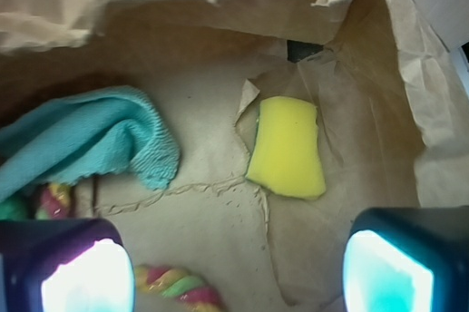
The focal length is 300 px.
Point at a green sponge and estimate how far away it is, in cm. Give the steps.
Pixel: (288, 148)
Edges: (283, 195), (302, 99)
Size in pixels = √((302 − 283)² + (195 − 99)²) = 98 px
Actual size ≈ 5.6 cm
Distance = focal length × actual size / size in pixels = 300 × 5.6 / 98 = 17.1 cm
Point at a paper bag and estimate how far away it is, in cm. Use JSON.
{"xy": [405, 65], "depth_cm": 7.9}
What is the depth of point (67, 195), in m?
0.182
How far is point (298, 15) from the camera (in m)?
0.112
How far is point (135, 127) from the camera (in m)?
0.184
